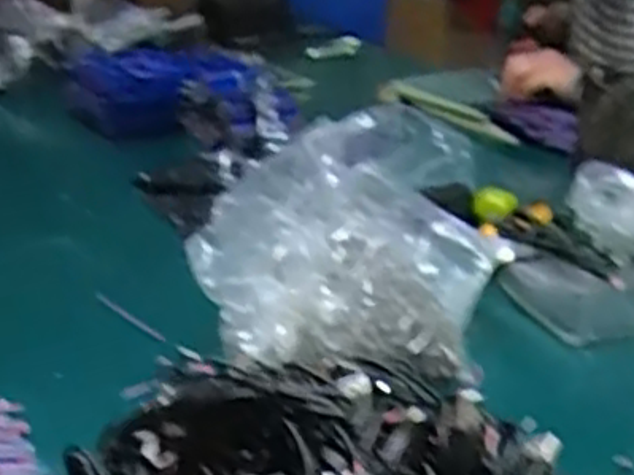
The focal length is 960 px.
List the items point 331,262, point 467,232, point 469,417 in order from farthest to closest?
point 467,232 > point 331,262 > point 469,417

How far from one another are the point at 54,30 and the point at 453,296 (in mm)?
1065

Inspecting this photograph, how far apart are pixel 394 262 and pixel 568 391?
20.7 cm

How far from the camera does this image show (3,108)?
1.355 meters

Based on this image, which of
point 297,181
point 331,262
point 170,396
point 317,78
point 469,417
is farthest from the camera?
point 317,78

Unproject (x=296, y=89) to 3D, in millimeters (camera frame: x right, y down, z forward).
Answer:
(-28, -201, 1335)

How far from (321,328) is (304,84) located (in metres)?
0.788

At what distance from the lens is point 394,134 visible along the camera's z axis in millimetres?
1057

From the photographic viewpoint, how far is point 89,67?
1306 millimetres

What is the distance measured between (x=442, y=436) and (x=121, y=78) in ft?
3.230

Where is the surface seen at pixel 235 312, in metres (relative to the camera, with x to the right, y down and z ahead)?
(-0.053, 0.049, 0.630)

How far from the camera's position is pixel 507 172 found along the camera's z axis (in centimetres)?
131.0

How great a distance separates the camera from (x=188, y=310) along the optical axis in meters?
0.968

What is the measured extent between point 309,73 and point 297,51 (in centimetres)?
42.0

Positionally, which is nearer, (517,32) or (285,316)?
(285,316)

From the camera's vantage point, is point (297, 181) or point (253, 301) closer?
point (253, 301)

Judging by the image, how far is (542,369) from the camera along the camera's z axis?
2.482 feet

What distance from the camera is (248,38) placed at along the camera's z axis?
71.24 inches

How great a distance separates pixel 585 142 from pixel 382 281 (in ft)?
1.282

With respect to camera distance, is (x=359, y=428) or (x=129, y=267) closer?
(x=359, y=428)

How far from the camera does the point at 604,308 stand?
28.26 inches

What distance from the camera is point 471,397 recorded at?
14.03 inches

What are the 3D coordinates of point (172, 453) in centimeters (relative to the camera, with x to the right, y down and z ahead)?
(-5.9, 8.8, 39.1)
